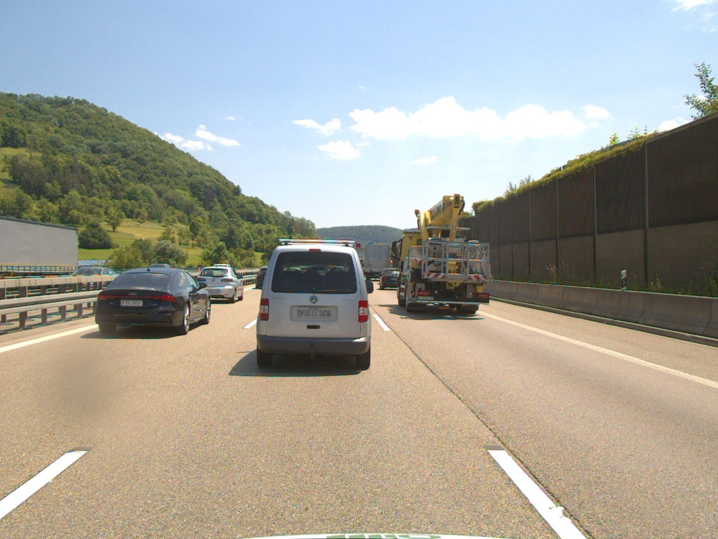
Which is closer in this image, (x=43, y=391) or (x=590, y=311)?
(x=43, y=391)

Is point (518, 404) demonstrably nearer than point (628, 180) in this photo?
Yes

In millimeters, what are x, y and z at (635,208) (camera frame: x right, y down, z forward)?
(9539, -2001, 25217)

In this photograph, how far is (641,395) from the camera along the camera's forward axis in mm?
8955

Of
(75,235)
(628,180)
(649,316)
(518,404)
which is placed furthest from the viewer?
(75,235)

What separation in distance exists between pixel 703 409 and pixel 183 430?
220 inches

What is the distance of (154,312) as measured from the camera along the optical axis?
47.5ft

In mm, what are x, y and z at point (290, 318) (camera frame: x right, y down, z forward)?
(-958, 653, 10103)

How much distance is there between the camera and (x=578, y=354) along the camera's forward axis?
13200mm

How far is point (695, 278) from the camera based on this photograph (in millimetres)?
20964

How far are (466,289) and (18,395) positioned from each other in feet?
58.6

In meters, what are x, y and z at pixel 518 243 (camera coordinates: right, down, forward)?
(9.17, -1.43, 41.75)

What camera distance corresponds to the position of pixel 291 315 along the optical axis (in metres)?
10.1

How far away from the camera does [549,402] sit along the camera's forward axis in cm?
832

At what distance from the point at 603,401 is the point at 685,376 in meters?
2.69

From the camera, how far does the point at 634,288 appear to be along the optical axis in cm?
2192

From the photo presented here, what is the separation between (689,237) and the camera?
21382mm

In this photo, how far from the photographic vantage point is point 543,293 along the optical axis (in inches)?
1163

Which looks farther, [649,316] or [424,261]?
[424,261]

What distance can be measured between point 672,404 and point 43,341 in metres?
11.4

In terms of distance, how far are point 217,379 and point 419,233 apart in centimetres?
2023

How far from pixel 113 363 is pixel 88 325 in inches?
290

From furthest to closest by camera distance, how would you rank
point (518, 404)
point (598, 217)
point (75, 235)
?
point (75, 235) > point (598, 217) > point (518, 404)
